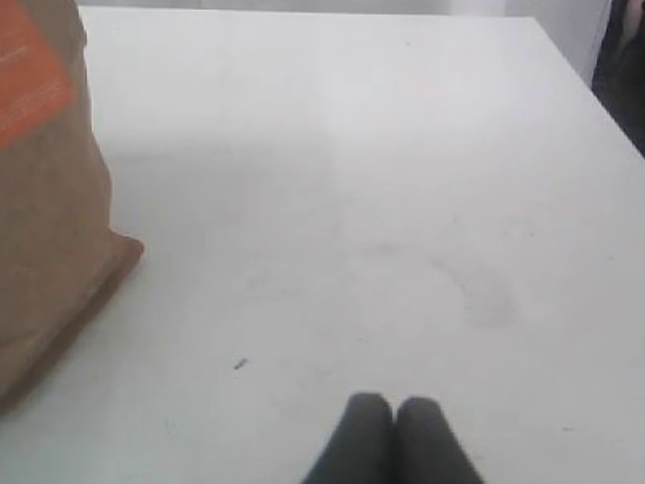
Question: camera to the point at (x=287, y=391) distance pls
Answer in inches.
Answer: It's roughly 13.0 inches from the lens.

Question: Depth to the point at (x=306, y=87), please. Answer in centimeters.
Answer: The point at (x=306, y=87) sits about 57.7 centimeters away.

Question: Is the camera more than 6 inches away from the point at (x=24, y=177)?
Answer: Yes.

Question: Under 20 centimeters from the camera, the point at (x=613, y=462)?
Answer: No.

